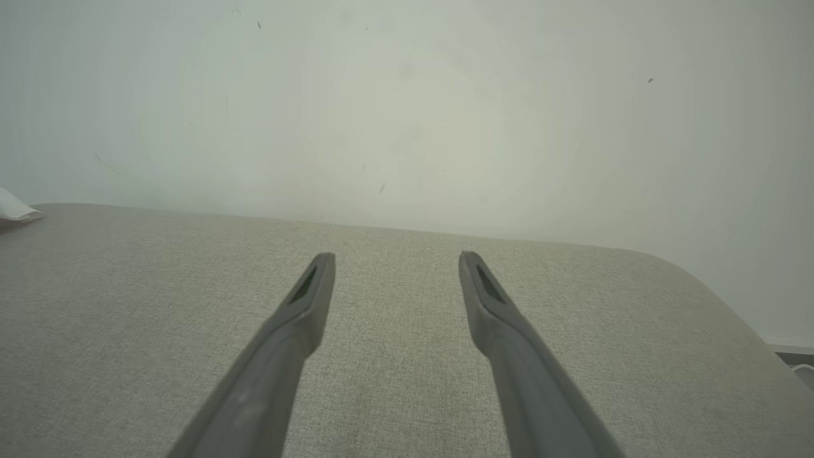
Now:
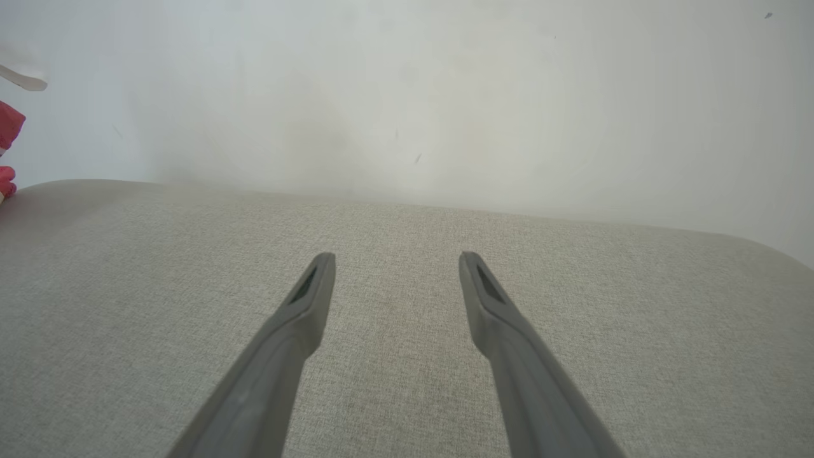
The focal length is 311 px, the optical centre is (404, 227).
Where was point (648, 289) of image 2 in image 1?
[553, 289]
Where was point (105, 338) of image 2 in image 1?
[120, 335]
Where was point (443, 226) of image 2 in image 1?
[401, 244]
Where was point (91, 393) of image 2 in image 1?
[114, 376]
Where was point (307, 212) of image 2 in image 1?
[286, 233]
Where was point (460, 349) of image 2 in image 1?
[409, 333]
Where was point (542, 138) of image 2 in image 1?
[485, 173]
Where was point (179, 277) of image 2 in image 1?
[179, 286]
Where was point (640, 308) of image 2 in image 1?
[545, 302]
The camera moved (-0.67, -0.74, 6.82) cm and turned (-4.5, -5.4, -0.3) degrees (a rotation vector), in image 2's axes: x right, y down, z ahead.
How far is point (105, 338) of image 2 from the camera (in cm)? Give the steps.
Same point in image 1: (120, 335)
Lens distortion: too large to triangulate
Depth by eye ≈ 19.0 cm
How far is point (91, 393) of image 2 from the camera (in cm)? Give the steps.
Same point in image 1: (114, 376)
Lens distortion: too large to triangulate
Depth by eye ≈ 16.1 cm
